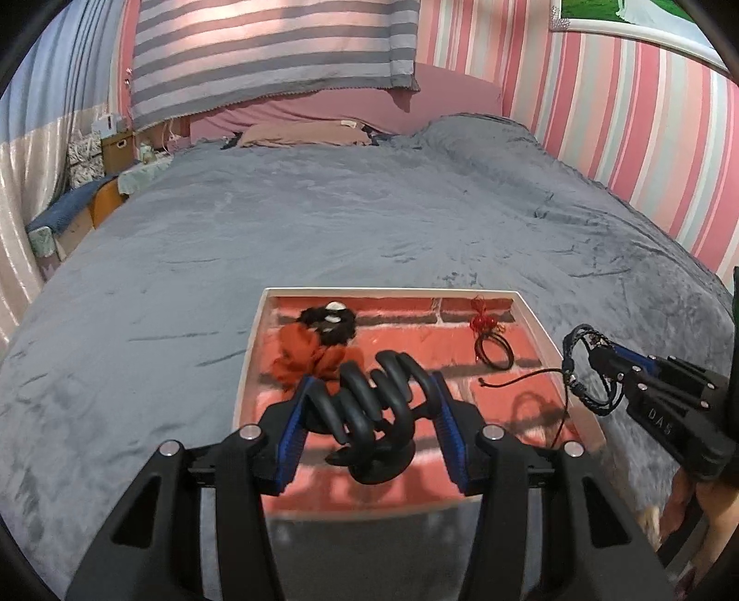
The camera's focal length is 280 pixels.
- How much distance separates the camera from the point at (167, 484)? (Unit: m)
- 0.045 metres
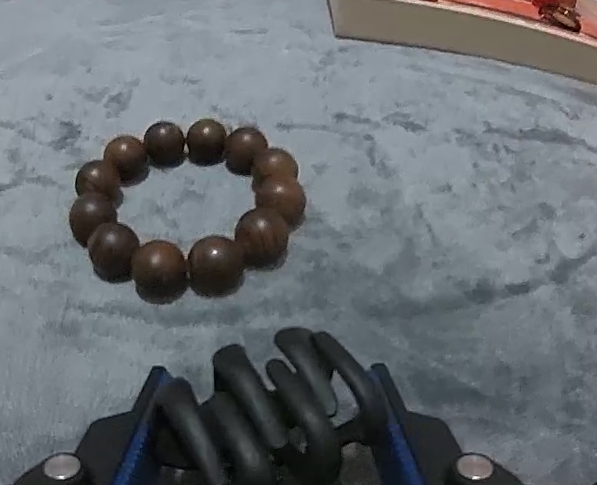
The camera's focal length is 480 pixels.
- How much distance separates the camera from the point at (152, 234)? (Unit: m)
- 0.183 metres
